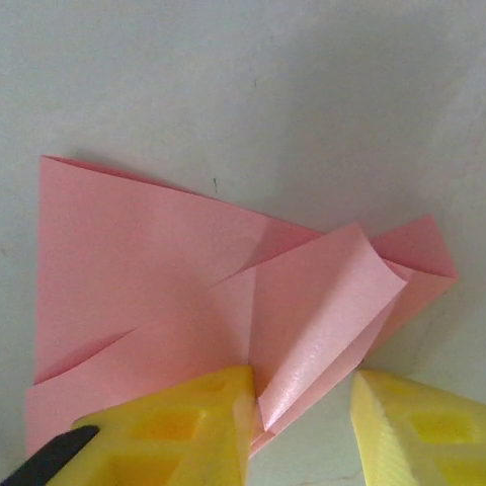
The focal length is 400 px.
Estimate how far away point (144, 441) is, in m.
0.06
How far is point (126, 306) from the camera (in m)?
0.09
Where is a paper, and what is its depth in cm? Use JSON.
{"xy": [170, 286], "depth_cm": 8.6}
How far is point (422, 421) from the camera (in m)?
0.07
